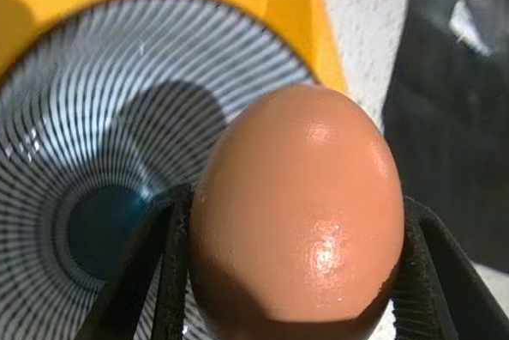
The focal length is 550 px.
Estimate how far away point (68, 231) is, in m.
0.163
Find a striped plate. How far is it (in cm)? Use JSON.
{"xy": [115, 102], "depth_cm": 16.4}
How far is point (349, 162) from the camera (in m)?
0.103
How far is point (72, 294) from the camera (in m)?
0.163
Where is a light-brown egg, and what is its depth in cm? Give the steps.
Location: (297, 201)
Edges: (190, 235), (403, 235)
Apparent span = 403 − 190 = 213 px
Physical span ≈ 4.2 cm
Distance from the camera = focal length × physical span ÷ apparent span = 550 × 4.2 ÷ 213 = 10.8 cm
